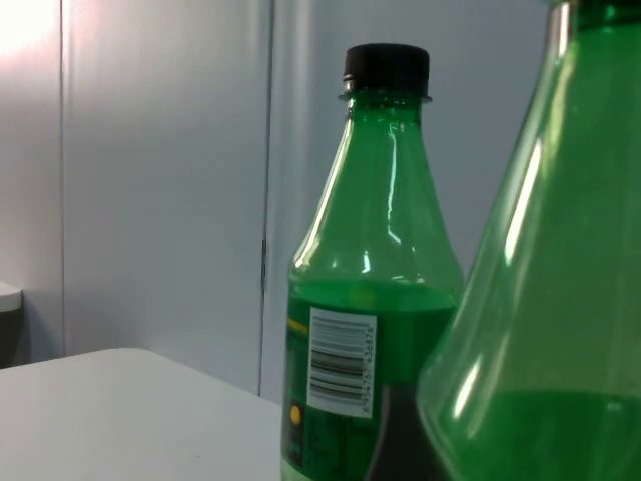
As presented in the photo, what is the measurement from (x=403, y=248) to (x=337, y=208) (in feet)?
0.088

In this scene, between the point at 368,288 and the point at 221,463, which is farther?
the point at 221,463

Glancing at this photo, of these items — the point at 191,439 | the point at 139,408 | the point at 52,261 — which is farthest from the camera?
the point at 52,261

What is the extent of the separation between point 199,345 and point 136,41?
32.2cm

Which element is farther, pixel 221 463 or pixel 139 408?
pixel 139 408

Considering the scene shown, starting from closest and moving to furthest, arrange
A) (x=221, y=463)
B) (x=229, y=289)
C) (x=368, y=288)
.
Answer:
(x=368, y=288) → (x=221, y=463) → (x=229, y=289)

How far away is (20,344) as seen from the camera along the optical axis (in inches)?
35.88

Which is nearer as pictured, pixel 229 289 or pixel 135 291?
pixel 229 289

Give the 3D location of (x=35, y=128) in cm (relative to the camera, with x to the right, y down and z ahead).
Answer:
(-37.8, -17.2, 82.2)

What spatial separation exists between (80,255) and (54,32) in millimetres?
278

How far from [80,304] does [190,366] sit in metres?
0.233

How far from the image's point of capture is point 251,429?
483 mm

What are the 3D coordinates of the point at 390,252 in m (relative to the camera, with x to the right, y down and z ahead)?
(0.024, -0.002, 0.203)

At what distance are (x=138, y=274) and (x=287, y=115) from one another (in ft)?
0.929

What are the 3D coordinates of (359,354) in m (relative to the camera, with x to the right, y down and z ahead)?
(0.013, 0.031, 0.196)

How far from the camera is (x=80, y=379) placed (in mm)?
575

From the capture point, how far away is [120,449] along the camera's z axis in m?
0.438

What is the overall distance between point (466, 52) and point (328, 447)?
11.02 inches

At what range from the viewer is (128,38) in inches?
25.63

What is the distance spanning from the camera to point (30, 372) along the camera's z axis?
1.932 ft

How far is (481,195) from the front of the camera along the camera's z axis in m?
0.385

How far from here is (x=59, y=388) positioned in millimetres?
551

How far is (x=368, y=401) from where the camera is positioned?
19.5 cm
